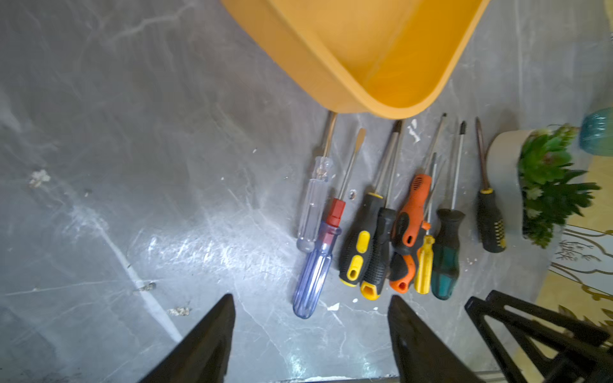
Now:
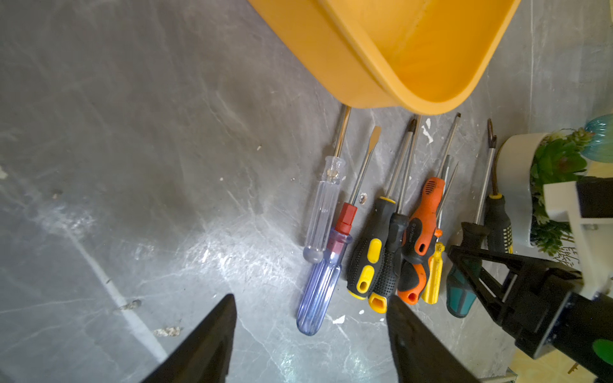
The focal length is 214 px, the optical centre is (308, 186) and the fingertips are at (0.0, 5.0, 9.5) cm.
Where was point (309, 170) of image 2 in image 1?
[301, 169]
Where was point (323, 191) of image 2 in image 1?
[313, 188]
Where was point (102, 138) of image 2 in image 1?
[123, 147]
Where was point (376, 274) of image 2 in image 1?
[365, 263]
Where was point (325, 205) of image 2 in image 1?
[315, 200]
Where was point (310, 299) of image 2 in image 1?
[304, 285]
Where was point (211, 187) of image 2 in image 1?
[213, 186]
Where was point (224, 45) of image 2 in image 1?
[222, 64]
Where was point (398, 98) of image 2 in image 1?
[365, 108]
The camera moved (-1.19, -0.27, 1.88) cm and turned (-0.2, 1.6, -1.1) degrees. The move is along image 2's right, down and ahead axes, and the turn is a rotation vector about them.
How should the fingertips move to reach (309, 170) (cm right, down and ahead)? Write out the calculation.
Match in image 1: (301, 169)
Lens distortion: small
Corrected for the turn = (301, 169) rotated by (0.2, -1.6, 1.1) degrees = (295, 168)
Disparity in x = 295 - 309 = -14 px
Pixels from centre = 295 - 308 = -13 px
Depth = (focal length * move right - pixels from centre * move ahead) / disparity = (214 * (-1.19) - (-13) * 1.88) / (-14) = (-254.66 - (-24.44)) / (-14) = -230.22 / (-14) = 16.4 cm
Right of the camera = (x - centre x) * depth / focal length = (309 - 308) * 16.4 / 214 = 0.1 cm
Down from the camera = (y - centre y) * depth / focal length = (170 - 186) * 16.4 / 214 = -1.2 cm
From the fingertips = (right, down, depth) - fingertips = (0.1, -1.2, 16.4) - (0.0, 5.0, 9.5) = (0.1, -6.2, 6.9) cm
Is that point where the fingertips would close? no
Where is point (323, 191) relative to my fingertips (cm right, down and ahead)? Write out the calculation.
Match in image 1: (313, 188)
Lens distortion: small
Corrected for the turn = (313, 188) rotated by (0.2, -1.6, 1.1) degrees = (307, 187)
Disparity in x = 307 - 323 = -16 px
Pixels from centre = 307 - 308 = -1 px
Depth = (focal length * move right - pixels from centre * move ahead) / disparity = (214 * (-1.19) - (-1) * 1.88) / (-16) = (-254.66 - (-1.88)) / (-16) = -252.78 / (-16) = 15.8 cm
Right of the camera = (x - centre x) * depth / focal length = (323 - 308) * 15.8 / 214 = 1.1 cm
Down from the camera = (y - centre y) * depth / focal length = (191 - 186) * 15.8 / 214 = 0.4 cm
From the fingertips = (right, down, depth) - fingertips = (1.1, 0.4, 15.8) - (0.0, 5.0, 9.5) = (1.1, -4.6, 6.3) cm
Is that point where the fingertips would close? no
